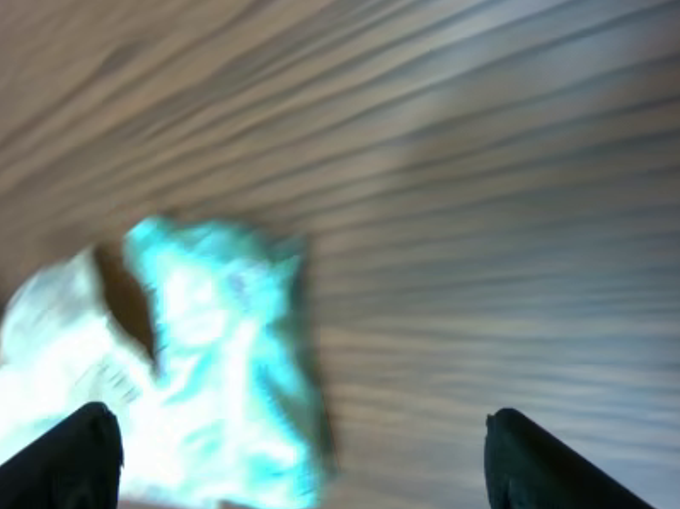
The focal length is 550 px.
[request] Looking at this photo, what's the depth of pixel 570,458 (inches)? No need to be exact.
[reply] I'd say 3 inches.
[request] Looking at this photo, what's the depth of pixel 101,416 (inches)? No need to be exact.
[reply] I'd say 3 inches.
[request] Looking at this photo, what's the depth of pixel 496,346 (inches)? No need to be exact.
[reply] I'd say 7 inches.
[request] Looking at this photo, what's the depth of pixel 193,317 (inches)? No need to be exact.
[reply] I'd say 9 inches.
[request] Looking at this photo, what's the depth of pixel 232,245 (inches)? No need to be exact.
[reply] I'd say 8 inches.
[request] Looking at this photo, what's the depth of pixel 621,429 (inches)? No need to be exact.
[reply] I'd say 7 inches.
